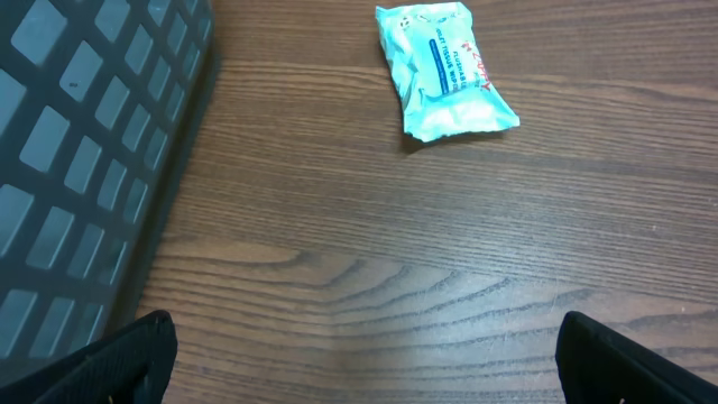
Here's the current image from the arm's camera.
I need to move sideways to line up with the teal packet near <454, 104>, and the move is 6.5 cm to the right.
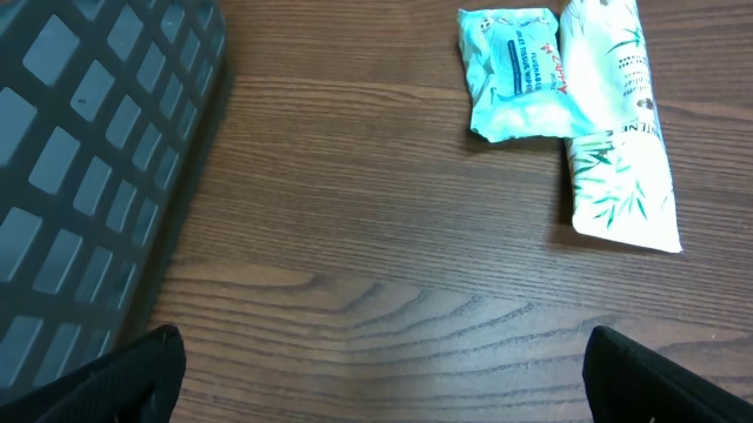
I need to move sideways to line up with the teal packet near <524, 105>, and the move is 9.6 cm to the right.
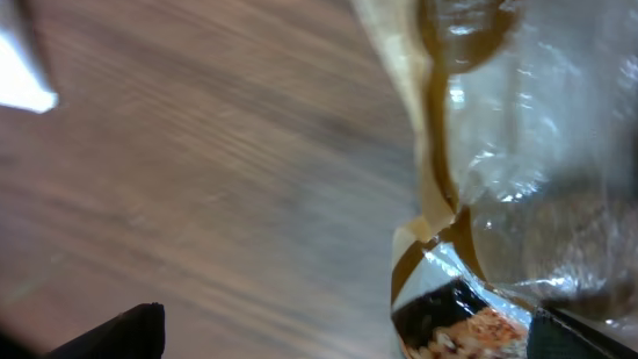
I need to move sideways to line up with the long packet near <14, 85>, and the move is 14.0 cm to the left.
